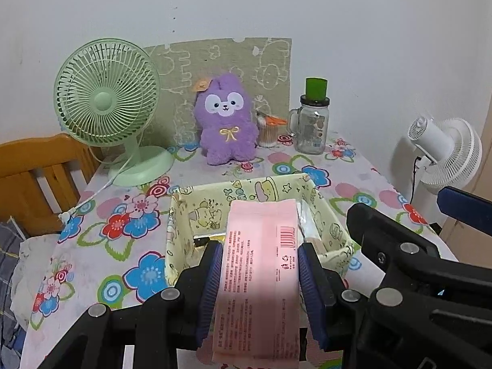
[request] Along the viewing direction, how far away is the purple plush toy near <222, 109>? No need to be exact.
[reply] 54 cm
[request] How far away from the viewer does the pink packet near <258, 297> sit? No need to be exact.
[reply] 10 cm
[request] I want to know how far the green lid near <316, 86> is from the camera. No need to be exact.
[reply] 53 cm
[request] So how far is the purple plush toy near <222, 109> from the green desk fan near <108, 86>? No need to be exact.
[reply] 26 cm
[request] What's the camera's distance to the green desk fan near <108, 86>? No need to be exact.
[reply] 35 cm
